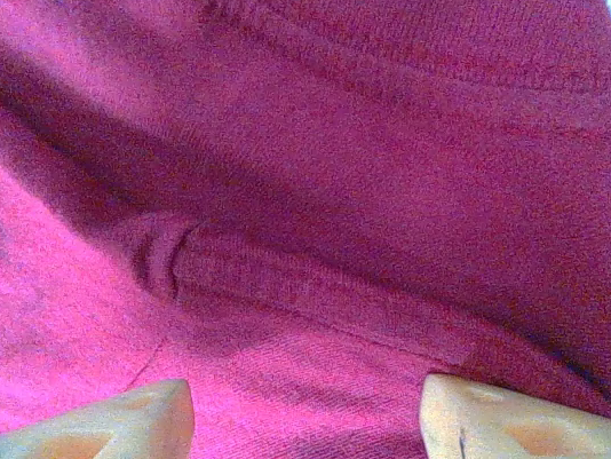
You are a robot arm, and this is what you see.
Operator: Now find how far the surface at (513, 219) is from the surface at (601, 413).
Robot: ~3.9 centimetres.
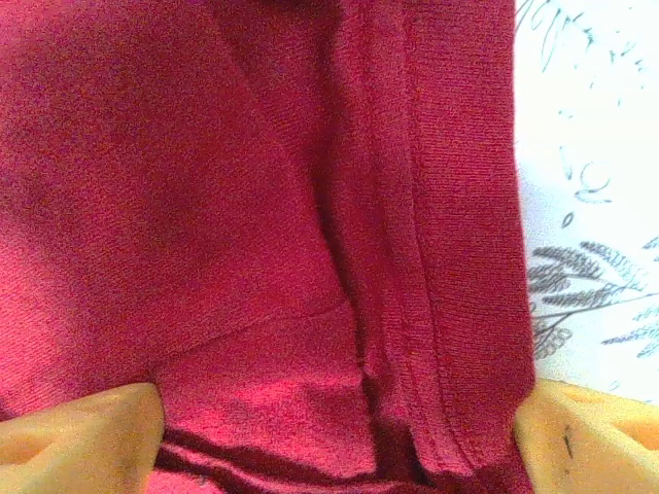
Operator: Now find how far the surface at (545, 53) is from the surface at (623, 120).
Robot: ~2.0 centimetres.
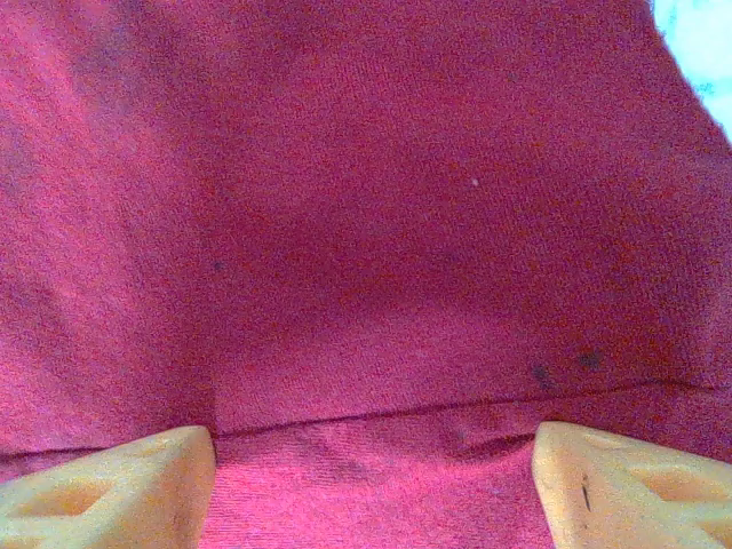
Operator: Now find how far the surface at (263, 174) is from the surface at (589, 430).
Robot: ~8.1 centimetres.
